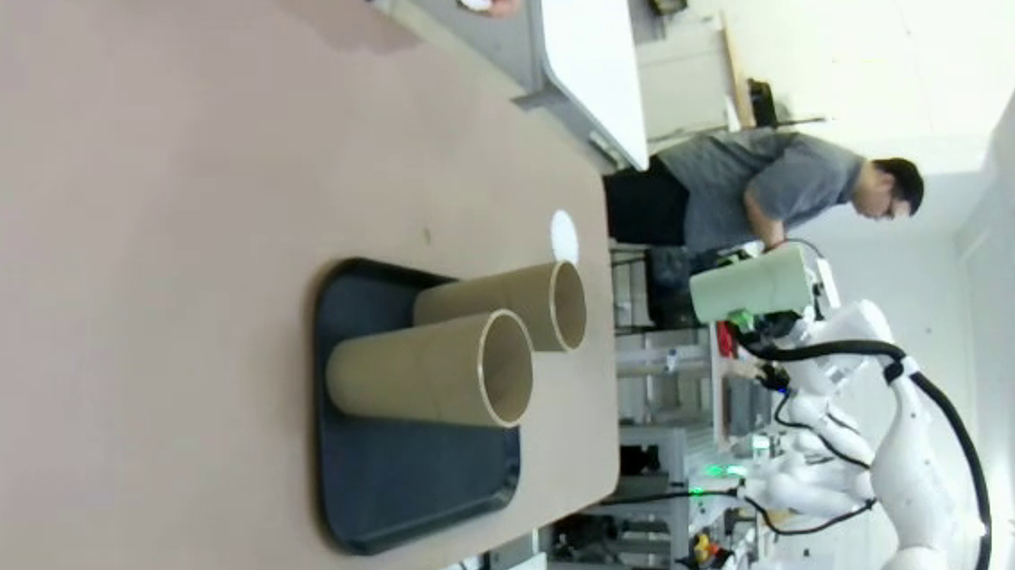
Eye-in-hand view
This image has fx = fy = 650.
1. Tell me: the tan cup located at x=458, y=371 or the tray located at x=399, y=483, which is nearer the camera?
tan cup
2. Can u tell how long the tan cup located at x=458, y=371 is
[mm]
169
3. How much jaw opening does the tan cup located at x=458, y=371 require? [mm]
72
